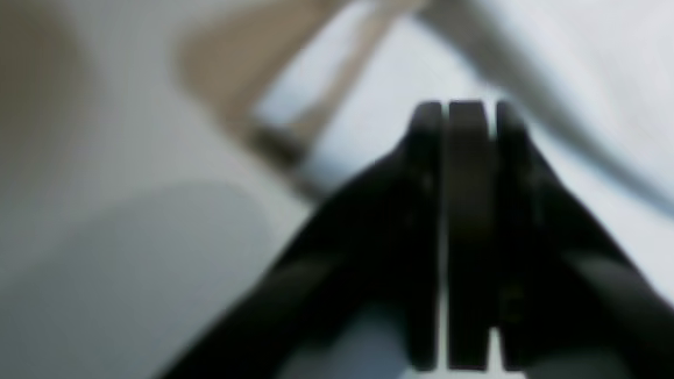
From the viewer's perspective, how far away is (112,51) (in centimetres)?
19.0

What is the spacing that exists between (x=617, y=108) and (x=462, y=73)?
0.183ft

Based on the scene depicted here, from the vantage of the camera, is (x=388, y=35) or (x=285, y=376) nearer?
(x=285, y=376)

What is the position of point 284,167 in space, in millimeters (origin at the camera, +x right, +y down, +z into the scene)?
(-14, -6, 188)

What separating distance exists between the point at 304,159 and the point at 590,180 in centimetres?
9.1

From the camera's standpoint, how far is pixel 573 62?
0.673ft

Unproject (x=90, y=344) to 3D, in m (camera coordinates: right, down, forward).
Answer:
(-0.060, 0.039, 0.173)

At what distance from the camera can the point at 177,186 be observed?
0.184 meters

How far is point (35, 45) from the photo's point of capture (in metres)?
0.188

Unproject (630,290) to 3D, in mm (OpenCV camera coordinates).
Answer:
(35, 12, 71)

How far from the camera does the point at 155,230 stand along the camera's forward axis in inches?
7.11

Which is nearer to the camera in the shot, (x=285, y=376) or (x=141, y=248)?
(x=285, y=376)

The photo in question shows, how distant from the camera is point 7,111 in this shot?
7.25 inches

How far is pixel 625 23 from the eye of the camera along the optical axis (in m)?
0.212

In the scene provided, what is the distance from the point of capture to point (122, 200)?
0.182 metres

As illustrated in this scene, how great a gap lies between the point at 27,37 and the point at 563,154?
0.517 feet

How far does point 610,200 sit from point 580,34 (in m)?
0.060

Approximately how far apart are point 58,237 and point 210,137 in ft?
0.148

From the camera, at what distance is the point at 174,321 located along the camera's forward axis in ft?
0.576

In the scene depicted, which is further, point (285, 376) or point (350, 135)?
point (350, 135)

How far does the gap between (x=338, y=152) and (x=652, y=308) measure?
13.0 cm
